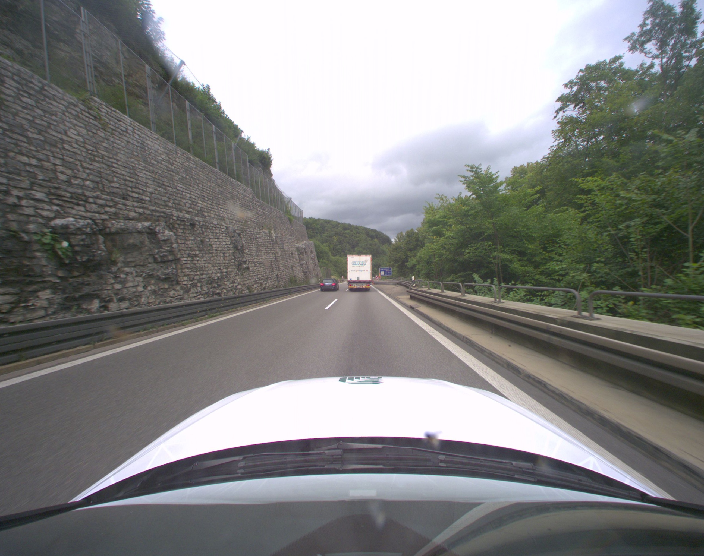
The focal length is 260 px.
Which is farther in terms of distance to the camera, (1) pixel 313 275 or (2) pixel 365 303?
(1) pixel 313 275

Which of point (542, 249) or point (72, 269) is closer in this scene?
point (72, 269)

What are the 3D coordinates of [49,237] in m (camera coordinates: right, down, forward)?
(-7.04, -0.89, 6.03)

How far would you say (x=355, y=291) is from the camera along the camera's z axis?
1081 inches

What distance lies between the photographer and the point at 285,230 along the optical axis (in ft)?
106

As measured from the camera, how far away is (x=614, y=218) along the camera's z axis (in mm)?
8637

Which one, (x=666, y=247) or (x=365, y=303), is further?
(x=365, y=303)

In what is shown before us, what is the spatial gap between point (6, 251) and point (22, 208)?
102cm

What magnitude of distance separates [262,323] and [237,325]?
2.58ft

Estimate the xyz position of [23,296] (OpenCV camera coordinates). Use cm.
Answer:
(-686, 41, 542)

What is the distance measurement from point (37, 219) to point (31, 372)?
3.73 metres

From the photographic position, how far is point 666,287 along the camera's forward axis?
5953 millimetres

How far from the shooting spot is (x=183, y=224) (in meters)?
11.2

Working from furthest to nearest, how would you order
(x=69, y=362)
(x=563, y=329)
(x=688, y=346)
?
(x=69, y=362), (x=563, y=329), (x=688, y=346)

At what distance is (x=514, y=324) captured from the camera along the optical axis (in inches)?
197

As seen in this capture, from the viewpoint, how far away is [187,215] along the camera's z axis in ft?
38.1

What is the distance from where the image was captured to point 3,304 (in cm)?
507

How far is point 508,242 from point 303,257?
26.6 metres

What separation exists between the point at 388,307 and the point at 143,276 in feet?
32.0

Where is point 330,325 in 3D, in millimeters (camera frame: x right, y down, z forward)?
(-844, 1549, 8505)

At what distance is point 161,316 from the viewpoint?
8245 mm

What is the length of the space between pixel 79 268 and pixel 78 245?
60cm

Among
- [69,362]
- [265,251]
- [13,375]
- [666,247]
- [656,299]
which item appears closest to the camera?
[13,375]
